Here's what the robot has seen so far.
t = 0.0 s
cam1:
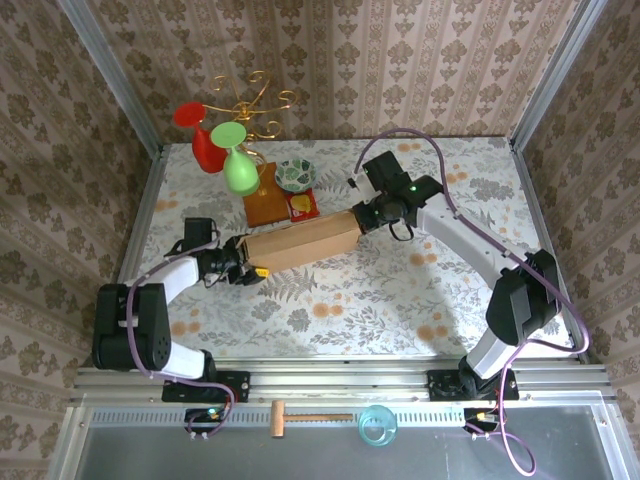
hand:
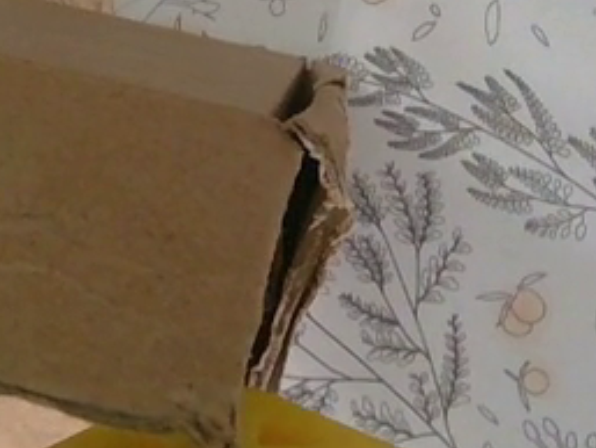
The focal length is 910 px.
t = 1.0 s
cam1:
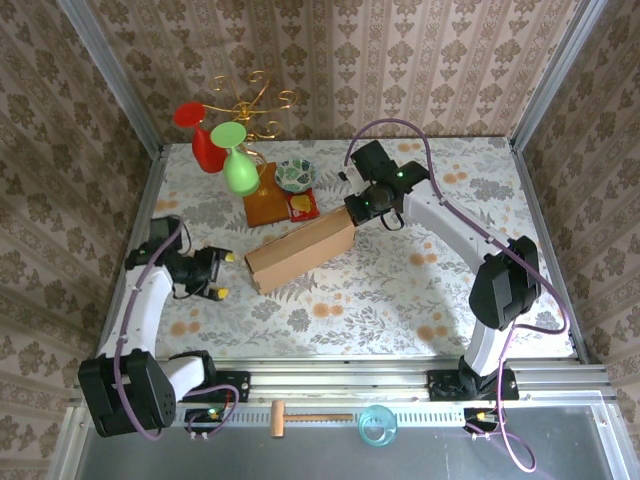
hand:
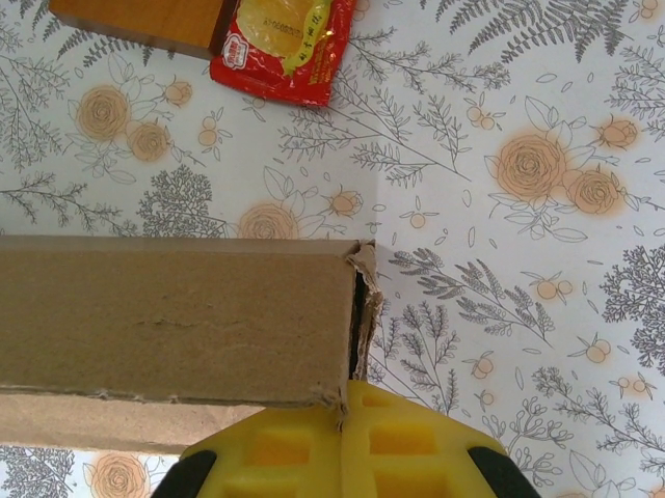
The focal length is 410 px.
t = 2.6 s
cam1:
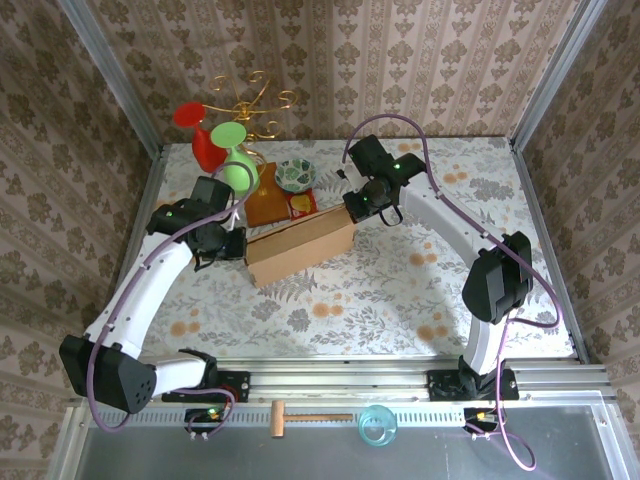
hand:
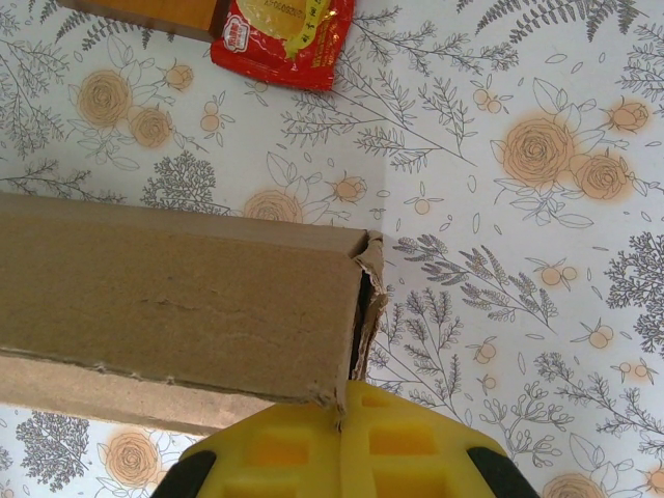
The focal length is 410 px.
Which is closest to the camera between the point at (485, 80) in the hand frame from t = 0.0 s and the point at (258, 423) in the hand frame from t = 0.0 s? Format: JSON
{"estimate": "point at (258, 423) in the hand frame from t = 0.0 s"}

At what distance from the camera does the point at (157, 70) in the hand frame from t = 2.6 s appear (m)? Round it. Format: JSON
{"estimate_m": 0.28}

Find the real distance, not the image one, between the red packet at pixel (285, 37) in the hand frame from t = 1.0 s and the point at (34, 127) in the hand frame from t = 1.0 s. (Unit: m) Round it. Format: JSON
{"estimate_m": 0.19}

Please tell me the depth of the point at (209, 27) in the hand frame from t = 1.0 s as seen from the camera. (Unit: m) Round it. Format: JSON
{"estimate_m": 0.26}

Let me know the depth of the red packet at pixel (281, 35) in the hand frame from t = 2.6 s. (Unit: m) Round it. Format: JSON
{"estimate_m": 0.25}

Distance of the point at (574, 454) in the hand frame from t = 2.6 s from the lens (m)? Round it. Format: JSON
{"estimate_m": 0.25}

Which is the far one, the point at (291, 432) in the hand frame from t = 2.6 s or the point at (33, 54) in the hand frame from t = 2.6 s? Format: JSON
{"estimate": "point at (33, 54) in the hand frame from t = 2.6 s"}

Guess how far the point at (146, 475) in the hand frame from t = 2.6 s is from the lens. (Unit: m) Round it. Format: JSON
{"estimate_m": 0.28}

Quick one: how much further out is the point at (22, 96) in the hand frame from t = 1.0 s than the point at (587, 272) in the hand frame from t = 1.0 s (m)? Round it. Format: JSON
{"estimate_m": 0.04}

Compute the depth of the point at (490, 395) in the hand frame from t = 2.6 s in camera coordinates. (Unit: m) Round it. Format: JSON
{"estimate_m": 0.25}

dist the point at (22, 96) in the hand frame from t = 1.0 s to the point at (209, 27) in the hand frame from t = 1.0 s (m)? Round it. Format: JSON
{"estimate_m": 0.15}

